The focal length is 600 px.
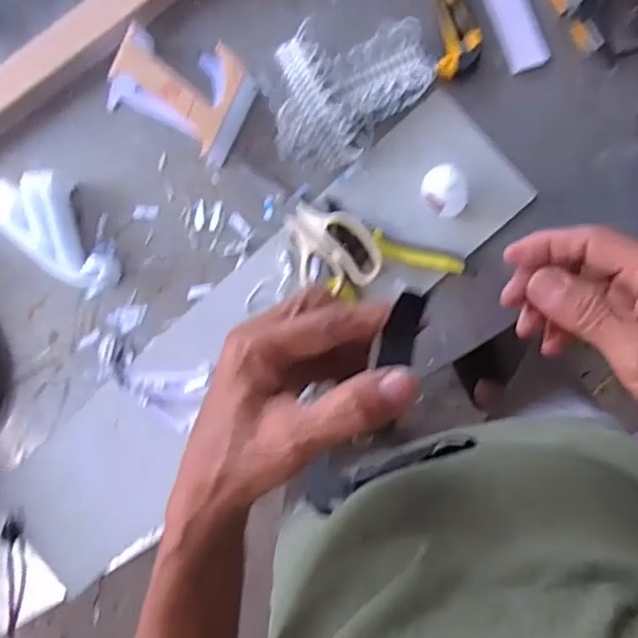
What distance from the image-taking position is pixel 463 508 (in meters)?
0.326

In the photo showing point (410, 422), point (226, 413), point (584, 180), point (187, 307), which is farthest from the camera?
point (410, 422)

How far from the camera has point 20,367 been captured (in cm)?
64.3

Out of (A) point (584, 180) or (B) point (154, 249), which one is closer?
(A) point (584, 180)

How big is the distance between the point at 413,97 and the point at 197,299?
28.4 centimetres

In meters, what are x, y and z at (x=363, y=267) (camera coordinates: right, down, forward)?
(0.042, -0.049, 0.570)

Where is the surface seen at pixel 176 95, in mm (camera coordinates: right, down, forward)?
(-134, -210, 572)

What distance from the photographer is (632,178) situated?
551 mm

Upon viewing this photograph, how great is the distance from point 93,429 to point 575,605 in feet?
1.616

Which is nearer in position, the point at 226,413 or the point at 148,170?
the point at 226,413

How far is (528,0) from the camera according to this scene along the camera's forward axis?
554 mm

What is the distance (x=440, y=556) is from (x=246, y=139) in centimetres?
43.7

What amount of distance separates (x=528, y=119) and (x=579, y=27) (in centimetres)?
9.3

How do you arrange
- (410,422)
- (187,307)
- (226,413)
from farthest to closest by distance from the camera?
1. (410,422)
2. (187,307)
3. (226,413)

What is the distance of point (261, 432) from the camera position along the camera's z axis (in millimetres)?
284

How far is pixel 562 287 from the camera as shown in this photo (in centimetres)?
30.7

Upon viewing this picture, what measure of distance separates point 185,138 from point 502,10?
32.9 cm

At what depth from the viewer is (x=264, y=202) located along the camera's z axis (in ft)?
1.958

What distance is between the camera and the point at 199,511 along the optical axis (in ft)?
0.972

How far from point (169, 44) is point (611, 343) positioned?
52.1cm

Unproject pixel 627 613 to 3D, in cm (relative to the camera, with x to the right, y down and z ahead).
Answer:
(14.3, 13.7, 27.5)

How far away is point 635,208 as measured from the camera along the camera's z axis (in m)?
0.565
